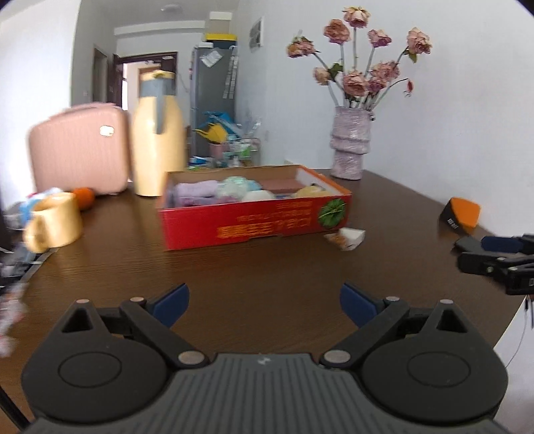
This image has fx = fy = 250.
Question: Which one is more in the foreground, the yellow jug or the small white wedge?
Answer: small white wedge

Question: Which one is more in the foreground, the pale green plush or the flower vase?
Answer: pale green plush

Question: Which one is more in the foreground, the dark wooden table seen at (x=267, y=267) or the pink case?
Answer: dark wooden table

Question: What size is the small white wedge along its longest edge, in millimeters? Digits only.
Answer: 68

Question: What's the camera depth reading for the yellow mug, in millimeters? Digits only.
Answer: 325

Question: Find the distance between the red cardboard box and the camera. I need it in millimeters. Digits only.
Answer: 391

